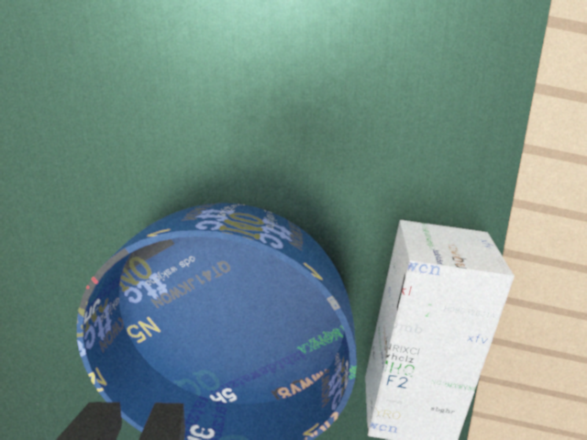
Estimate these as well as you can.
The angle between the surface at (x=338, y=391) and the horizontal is 88 deg.
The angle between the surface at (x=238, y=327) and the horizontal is 0 deg.
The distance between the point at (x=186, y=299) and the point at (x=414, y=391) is 10.5 centimetres.
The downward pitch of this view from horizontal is 66 deg.
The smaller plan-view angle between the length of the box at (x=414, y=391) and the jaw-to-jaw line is 85 deg.
